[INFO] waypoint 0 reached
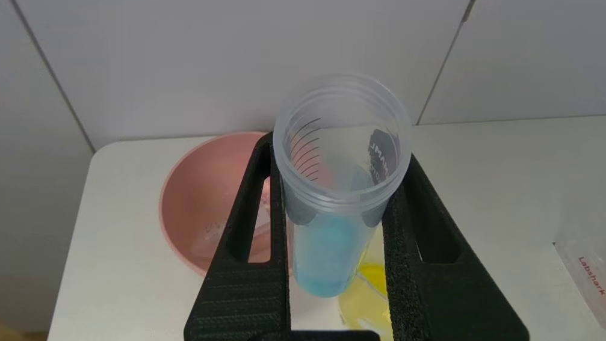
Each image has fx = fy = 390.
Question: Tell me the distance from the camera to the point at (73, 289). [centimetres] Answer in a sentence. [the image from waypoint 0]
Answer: The point at (73, 289) has a depth from the camera of 35.6 cm.

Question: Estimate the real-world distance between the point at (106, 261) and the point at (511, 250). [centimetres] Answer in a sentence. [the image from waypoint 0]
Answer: Between the point at (106, 261) and the point at (511, 250), the distance is 40.9 cm.

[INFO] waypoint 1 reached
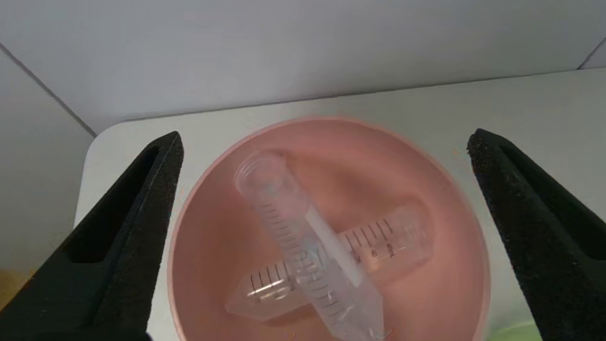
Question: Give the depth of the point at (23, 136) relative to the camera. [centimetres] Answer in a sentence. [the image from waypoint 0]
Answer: Seen from the camera, the point at (23, 136) lies at a depth of 41.6 cm.

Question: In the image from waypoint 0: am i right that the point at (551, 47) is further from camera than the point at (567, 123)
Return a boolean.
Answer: False

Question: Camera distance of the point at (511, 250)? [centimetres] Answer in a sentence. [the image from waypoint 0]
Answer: The point at (511, 250) has a depth from the camera of 41.0 cm.

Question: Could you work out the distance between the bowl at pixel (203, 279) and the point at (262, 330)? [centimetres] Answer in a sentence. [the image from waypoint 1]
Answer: The straight-line distance between the bowl at pixel (203, 279) and the point at (262, 330) is 4.8 cm.

